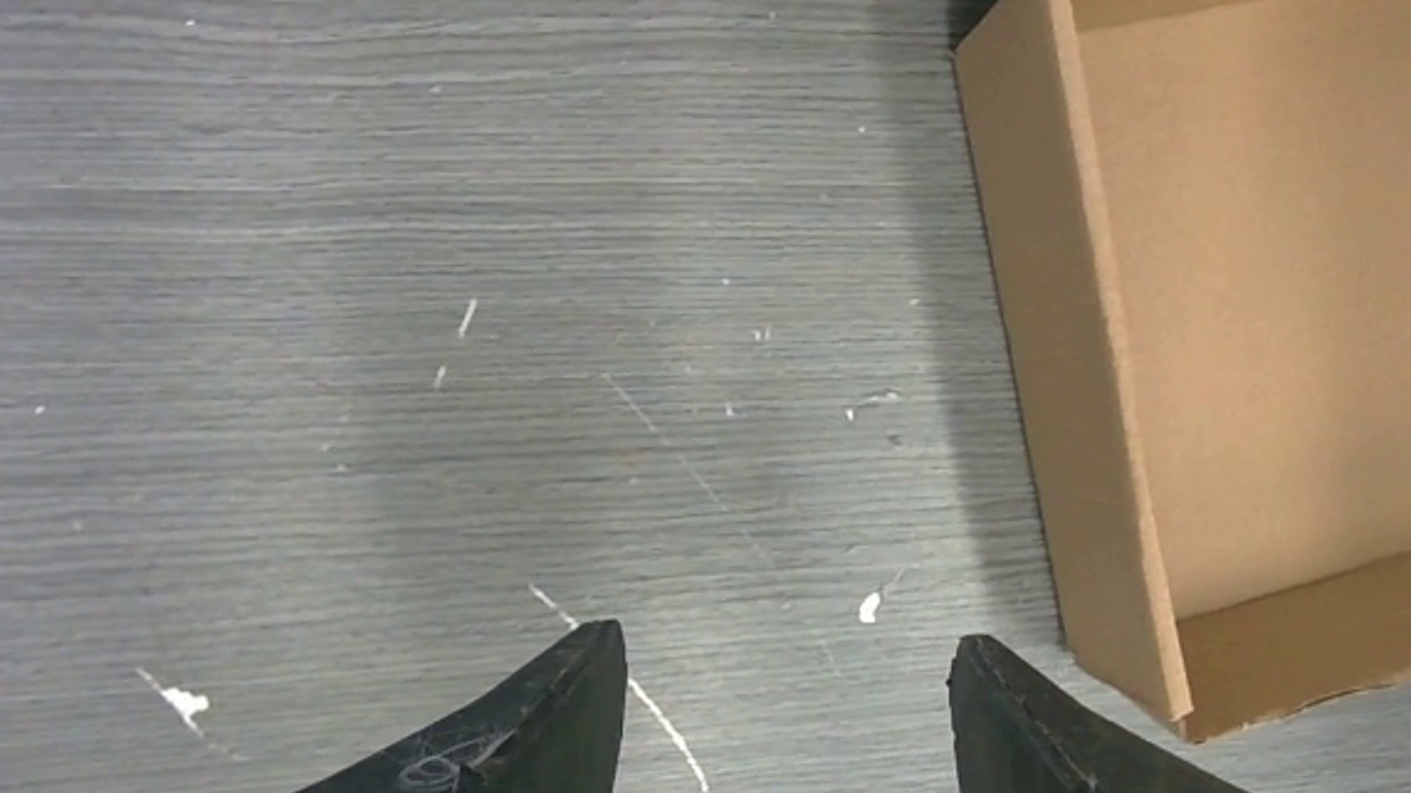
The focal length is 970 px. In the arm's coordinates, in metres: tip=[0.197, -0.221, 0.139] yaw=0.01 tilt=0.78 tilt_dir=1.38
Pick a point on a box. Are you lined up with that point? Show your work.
Box: pixel (1276, 159)
Where the gripper would land if it went straight down: (693, 531)
Error right in the image ≈ 0.174 m
Error up in the image ≈ 0.110 m
Image right, in the arm's axes = (cos(yaw), sin(yaw)) = (cos(0.01), sin(0.01)) = (1.000, 0.010)
Image up, in the arm's axes = (-sin(yaw), cos(yaw)) = (-0.010, 1.000)
Move = error right × image right + error up × image up = 0.174 × (1.000, 0.010) + 0.110 × (-0.010, 1.000) = (0.173, 0.112) m
Goal = tip + move = (0.197, -0.221) + (0.173, 0.112) = (0.370, -0.109) m
Length of the move = √(0.173² + 0.112²) = 0.206 m
Lined up (within 0.02 m)? 0.206 ≥ 0.02, so no
